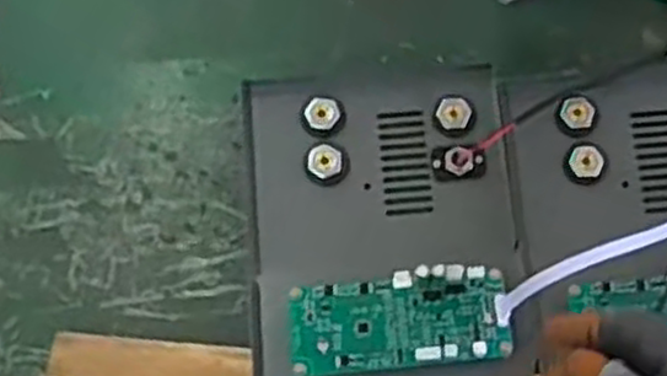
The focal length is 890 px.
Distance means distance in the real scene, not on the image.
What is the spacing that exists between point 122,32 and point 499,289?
347 mm

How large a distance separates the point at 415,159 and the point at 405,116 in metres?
0.033

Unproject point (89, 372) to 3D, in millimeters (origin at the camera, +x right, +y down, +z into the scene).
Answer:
(-154, 118, 588)

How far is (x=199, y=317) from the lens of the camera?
0.622m

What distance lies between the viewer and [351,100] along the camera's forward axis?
641mm

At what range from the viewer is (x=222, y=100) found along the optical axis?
0.662 metres

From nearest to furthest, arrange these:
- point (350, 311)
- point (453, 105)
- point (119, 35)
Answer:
point (350, 311) < point (453, 105) < point (119, 35)

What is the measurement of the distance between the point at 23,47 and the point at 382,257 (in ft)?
1.033

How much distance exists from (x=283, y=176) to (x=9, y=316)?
205 millimetres

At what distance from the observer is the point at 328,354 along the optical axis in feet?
1.847

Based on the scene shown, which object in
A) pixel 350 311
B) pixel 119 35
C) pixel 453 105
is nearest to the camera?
pixel 350 311

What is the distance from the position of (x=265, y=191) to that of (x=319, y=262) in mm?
62

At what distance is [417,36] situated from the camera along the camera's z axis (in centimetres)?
68.4

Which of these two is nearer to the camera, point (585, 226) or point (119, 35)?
point (585, 226)

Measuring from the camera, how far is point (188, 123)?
0.661 metres

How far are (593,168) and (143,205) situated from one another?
1.041 feet

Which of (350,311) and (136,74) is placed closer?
(350,311)

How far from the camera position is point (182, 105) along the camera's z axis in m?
0.666

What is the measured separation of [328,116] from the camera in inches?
24.87

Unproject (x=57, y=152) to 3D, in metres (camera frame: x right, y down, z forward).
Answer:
(-0.192, -0.024, 0.661)

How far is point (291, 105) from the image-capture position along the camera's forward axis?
2.093 ft

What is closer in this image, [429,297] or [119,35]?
[429,297]

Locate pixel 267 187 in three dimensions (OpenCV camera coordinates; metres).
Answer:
(-0.044, 0.000, 0.625)
